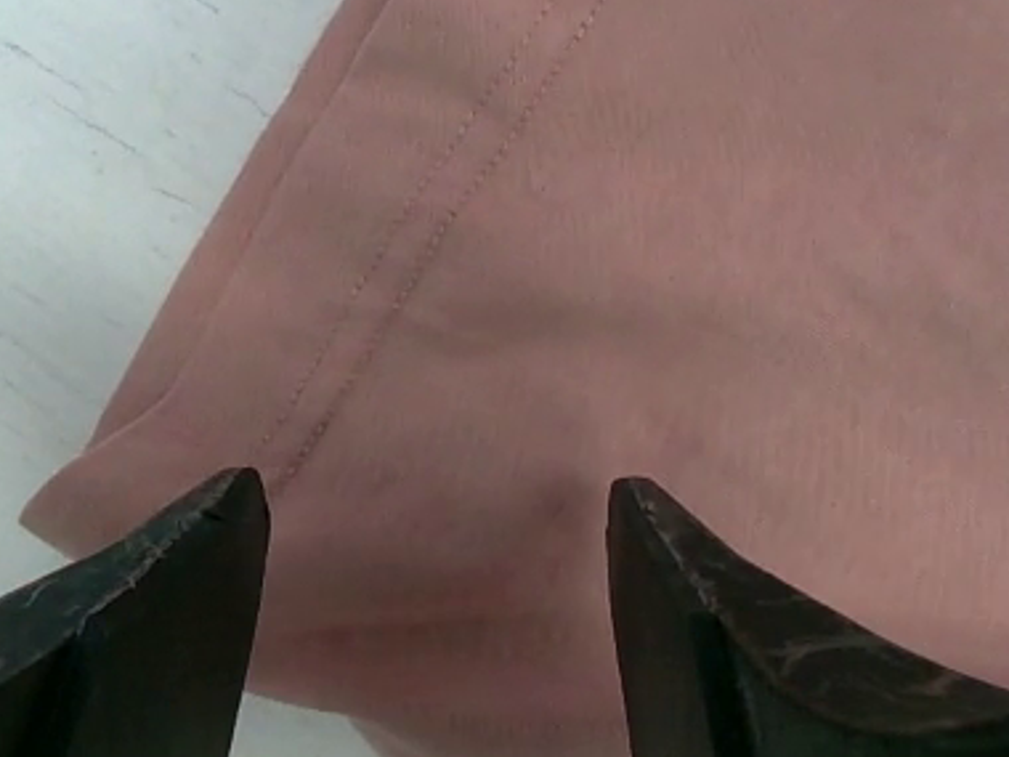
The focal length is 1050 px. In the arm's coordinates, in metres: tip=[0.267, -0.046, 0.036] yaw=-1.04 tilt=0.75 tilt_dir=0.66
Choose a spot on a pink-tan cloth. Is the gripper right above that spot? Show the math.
Pink-tan cloth: pixel (811, 131)
Going straight down, the gripper lands at: (450, 468)
Offset right in the image ~ 0.054 m
Offset up in the image ~ 0.053 m
Image right, in the arm's axes = (cos(yaw), sin(yaw)) = (cos(-1.04), sin(-1.04)) = (0.506, -0.862)
Image up, in the arm's axes = (-sin(yaw), cos(yaw)) = (0.862, 0.506)
Move = offset right * image right + offset up * image up = 0.054 * (0.506, -0.862) + 0.053 * (0.862, 0.506) = (0.073, -0.020) m
Target = tip + move = (0.267, -0.046) + (0.073, -0.020) = (0.340, -0.066) m
Length of the move = sqrt(0.073**2 + (-0.020)**2) = 0.076 m
Lined up (within 0.02 m)? 0.076 >= 0.02, so no
